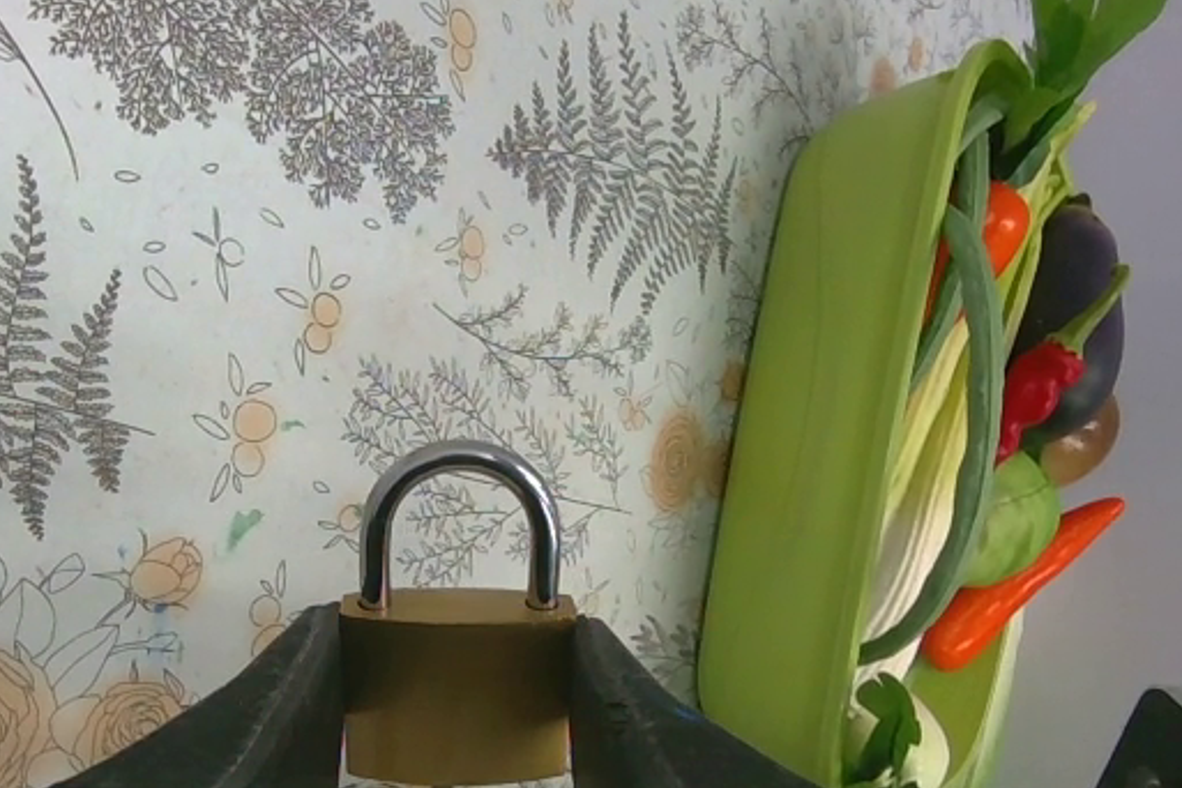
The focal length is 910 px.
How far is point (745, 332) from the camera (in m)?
0.413
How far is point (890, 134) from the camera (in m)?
0.368
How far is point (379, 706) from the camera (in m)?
0.103
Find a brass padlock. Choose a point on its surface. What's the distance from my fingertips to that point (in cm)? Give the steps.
Where the fingertips would meet: pixel (457, 638), depth ≈ 14.9 cm
Brass padlock: pixel (455, 676), depth ≈ 13.2 cm
Forward = object depth - fingertip depth = 13.2 - 14.9 = -1.7 cm
Right of the fingertips ≈ 0.0 cm
Down from the fingertips ≈ 0.3 cm
Total distance = √(forward² + right² + down²) = √((-1.7)² + 0.0² + 0.3²) = 1.7 cm
